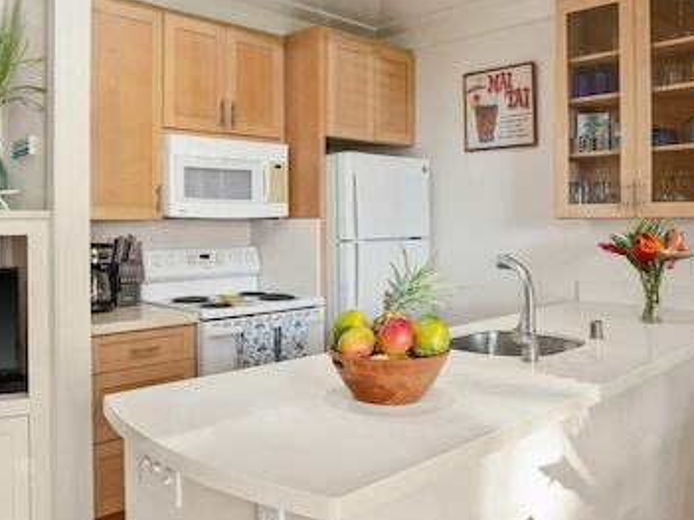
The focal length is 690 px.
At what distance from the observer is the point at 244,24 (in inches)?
151

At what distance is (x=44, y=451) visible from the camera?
8.99ft

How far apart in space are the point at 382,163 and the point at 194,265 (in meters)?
1.20

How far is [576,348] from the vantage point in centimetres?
225

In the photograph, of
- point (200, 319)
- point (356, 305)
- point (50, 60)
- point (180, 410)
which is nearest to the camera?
point (180, 410)

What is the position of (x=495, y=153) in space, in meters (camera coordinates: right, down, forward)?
(0.85, -0.62, 3.93)

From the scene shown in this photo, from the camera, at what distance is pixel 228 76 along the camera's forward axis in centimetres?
360

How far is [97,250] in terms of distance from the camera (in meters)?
3.39

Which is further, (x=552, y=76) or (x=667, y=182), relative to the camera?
(x=552, y=76)

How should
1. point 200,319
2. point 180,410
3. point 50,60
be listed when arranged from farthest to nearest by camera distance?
point 200,319
point 50,60
point 180,410

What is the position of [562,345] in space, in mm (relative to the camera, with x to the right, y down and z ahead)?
(774, 302, 2484)

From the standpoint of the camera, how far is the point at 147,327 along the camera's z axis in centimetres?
300

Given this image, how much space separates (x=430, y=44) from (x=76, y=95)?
7.59 ft

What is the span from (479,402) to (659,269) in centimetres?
151

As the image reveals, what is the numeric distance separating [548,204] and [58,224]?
96.0 inches

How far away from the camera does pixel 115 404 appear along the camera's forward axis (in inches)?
62.3

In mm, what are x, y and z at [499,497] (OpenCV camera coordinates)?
(323, 501, 1482)

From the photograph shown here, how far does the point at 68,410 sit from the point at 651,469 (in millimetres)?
2106

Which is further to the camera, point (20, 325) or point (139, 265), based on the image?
point (139, 265)

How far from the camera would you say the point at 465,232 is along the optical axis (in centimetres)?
408

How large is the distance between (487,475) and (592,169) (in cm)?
216

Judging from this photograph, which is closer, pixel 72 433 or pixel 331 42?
pixel 72 433

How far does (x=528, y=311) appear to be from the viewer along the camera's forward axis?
2066 mm
